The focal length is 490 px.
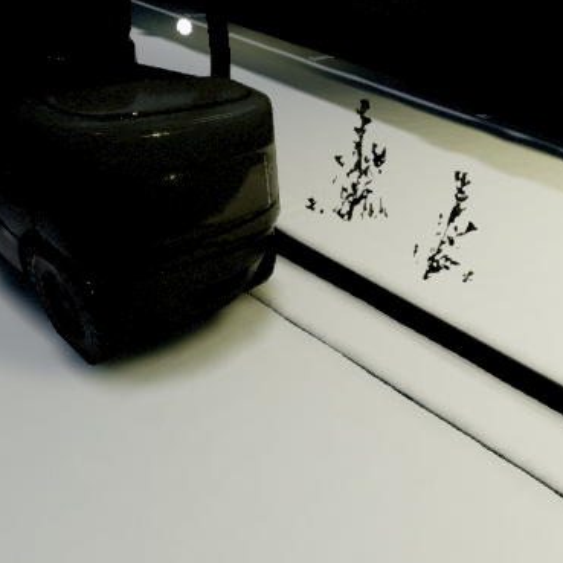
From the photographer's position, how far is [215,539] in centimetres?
174

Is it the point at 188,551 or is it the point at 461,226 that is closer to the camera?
the point at 188,551

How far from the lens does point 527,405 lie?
7.55 feet

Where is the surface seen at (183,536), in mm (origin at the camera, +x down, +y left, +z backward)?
(943, 356, -1750)

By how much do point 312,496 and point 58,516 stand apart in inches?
37.2

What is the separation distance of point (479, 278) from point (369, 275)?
687mm

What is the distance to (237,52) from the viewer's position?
22.3 feet

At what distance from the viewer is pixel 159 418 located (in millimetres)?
2181

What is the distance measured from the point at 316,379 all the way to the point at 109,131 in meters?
1.41

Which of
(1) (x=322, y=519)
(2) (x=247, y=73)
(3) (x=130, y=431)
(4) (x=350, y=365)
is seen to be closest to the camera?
(1) (x=322, y=519)

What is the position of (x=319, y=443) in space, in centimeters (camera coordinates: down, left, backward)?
(73, -18, -213)

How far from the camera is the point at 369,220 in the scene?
3324 millimetres

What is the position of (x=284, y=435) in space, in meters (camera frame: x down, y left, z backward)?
(0.70, -0.02, -2.14)

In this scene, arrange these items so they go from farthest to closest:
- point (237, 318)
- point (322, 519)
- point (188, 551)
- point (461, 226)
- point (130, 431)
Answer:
1. point (461, 226)
2. point (237, 318)
3. point (130, 431)
4. point (322, 519)
5. point (188, 551)

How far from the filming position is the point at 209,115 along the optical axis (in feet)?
6.69

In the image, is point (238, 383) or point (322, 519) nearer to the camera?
point (322, 519)

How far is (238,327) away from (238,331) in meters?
0.04

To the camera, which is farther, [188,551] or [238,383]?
[238,383]

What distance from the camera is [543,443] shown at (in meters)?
2.10

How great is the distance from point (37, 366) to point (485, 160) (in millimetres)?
4033

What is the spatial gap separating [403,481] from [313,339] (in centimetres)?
95

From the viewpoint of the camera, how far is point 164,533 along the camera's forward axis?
175 centimetres

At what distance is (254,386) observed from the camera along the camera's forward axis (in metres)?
2.37
